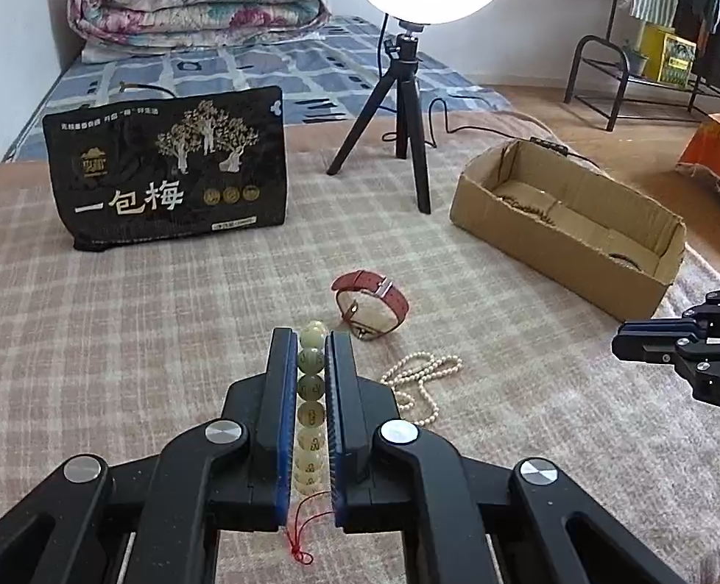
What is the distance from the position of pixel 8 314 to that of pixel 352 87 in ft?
2.581

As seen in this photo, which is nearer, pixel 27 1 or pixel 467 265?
pixel 467 265

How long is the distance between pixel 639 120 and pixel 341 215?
226.6 centimetres

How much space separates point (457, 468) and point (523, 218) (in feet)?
1.306

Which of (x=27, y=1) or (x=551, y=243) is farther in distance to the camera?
(x=27, y=1)

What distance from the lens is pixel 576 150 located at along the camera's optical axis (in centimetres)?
156.0

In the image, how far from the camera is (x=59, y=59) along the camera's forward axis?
0.883 meters

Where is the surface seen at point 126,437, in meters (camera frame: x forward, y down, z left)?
(0.281, 0.109, 0.161)

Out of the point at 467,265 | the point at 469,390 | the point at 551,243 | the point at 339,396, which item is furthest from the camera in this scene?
the point at 467,265

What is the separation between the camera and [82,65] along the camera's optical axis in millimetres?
925

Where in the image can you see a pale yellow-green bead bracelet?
(311, 390)

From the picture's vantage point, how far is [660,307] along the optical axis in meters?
0.437

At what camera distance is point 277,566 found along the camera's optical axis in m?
0.240

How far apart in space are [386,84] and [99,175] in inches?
13.12

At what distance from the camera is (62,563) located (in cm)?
4.3

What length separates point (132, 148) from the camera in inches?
14.70

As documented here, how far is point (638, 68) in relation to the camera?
1727 mm

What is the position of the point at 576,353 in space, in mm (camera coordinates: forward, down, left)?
(385, 62, -200)
